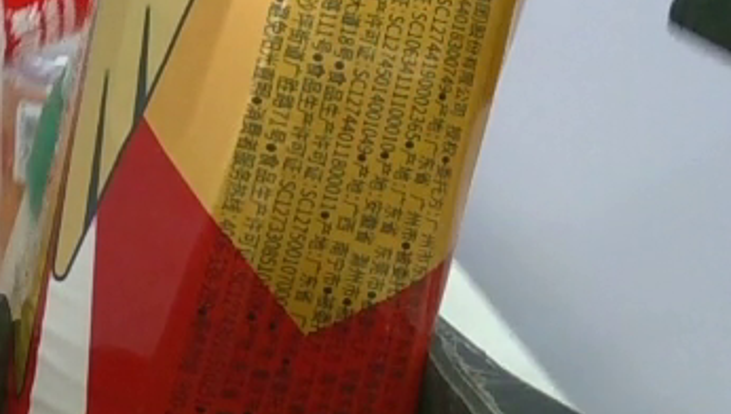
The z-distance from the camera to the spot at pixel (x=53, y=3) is 35.2 centimeters.
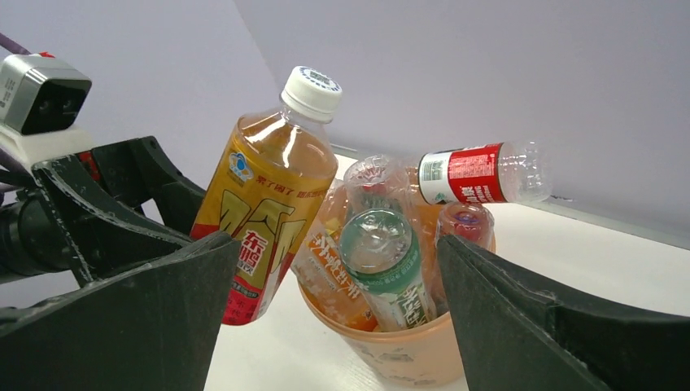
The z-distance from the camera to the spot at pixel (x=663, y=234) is 55.8 centimeters.
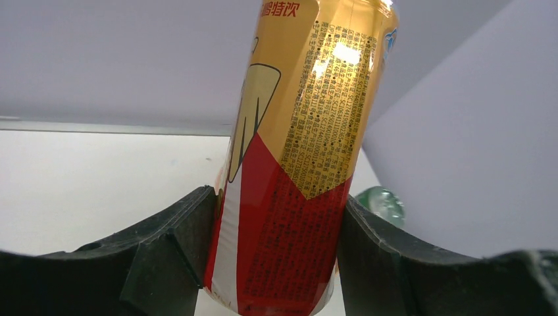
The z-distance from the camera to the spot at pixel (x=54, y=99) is 54.1 centimeters.
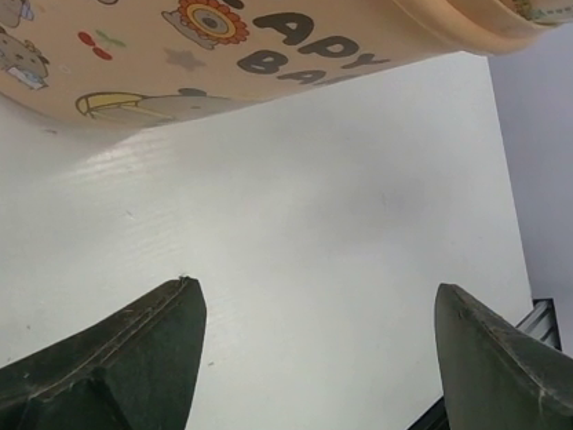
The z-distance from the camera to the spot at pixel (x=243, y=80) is 23.2 centimeters.
